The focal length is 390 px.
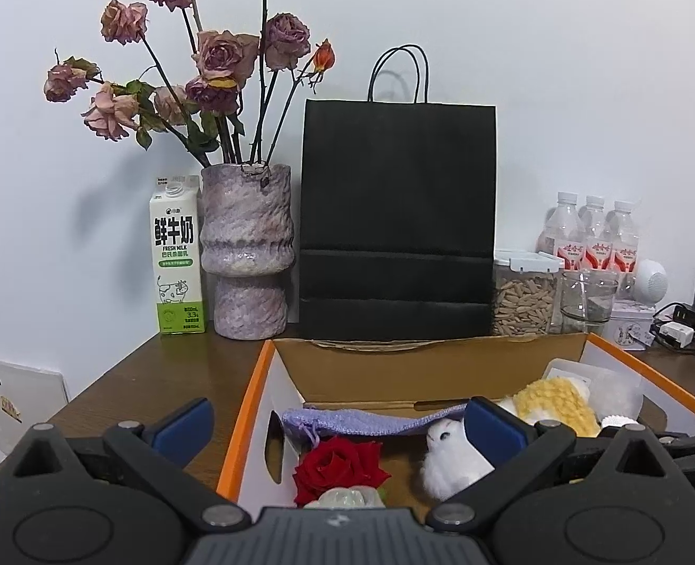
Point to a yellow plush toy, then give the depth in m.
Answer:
[554, 407], 0.203 m

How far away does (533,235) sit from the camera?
596 mm

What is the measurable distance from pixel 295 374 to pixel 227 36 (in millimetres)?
363

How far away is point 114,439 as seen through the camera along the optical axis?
78mm

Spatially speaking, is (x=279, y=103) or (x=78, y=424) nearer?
(x=78, y=424)

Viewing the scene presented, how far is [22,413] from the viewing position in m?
0.72

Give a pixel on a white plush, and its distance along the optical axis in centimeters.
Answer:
(451, 465), 20.6 centimeters

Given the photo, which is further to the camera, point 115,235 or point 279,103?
point 115,235

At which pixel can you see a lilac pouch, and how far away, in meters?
(369, 420), 0.258 meters

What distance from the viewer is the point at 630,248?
54.2 centimetres

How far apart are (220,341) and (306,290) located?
142 millimetres

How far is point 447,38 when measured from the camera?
53.5 cm

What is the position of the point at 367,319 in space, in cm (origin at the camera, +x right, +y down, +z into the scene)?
(2.6, 4.8, 51.3)

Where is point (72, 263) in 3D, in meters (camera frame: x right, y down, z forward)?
(-0.542, -0.045, 0.641)

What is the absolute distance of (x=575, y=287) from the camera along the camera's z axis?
0.51 m

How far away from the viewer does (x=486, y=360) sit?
35.3 cm

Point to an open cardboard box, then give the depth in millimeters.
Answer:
(427, 367), 352 millimeters

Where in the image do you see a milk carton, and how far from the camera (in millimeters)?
(178, 256), 528 millimeters

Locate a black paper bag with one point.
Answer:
(398, 219)

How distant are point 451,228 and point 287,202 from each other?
8.69 inches

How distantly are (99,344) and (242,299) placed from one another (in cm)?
39.9

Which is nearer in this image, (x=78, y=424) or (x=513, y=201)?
(x=78, y=424)

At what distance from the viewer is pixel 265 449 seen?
215 mm
